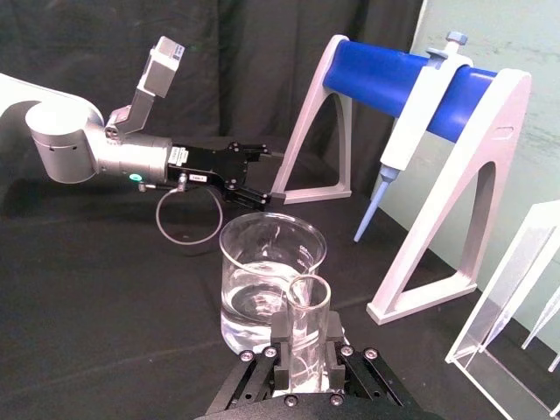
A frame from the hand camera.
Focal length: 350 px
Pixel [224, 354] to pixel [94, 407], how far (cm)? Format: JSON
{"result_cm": 11.5}
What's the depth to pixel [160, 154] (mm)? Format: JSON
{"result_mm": 411}
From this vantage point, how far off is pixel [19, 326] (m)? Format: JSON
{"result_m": 0.336}
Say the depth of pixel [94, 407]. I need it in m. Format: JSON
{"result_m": 0.281}
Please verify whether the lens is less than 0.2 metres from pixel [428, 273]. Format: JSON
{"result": false}
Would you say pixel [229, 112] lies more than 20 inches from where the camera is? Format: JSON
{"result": true}
